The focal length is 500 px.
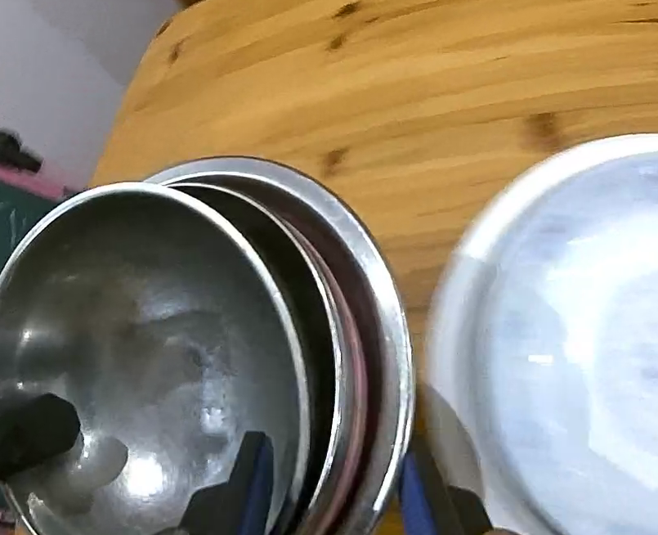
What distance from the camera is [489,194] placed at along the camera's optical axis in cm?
26.8

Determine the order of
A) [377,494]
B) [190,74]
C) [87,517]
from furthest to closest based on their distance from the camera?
[190,74] → [87,517] → [377,494]

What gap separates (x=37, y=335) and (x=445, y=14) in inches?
14.07

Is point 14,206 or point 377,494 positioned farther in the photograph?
point 14,206

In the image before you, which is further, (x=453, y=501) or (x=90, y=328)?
(x=90, y=328)

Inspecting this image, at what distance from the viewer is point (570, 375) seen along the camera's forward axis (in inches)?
8.06

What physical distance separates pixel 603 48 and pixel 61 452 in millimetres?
363

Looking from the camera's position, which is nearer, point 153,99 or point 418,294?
point 418,294

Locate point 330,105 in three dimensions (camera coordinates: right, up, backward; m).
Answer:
(0.001, 0.120, -0.358)

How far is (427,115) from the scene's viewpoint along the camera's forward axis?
1.025 ft

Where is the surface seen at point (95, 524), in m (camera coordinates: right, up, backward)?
(-0.074, -0.078, -0.128)

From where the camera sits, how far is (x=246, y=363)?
133 millimetres

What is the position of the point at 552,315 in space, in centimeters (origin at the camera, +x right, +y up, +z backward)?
(10.5, -2.1, -21.7)

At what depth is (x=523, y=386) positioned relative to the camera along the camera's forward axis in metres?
0.21

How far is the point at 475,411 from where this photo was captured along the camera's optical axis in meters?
0.20

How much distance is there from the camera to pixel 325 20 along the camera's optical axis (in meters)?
0.42

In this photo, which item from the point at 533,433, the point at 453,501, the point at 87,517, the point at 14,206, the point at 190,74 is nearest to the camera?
the point at 453,501

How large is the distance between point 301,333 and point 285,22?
1.393ft

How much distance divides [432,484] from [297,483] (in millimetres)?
29

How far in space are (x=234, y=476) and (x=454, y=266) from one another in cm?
17.0

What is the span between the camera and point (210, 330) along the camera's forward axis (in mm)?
139

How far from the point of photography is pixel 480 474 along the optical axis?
18.9 centimetres

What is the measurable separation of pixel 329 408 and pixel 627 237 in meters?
0.18
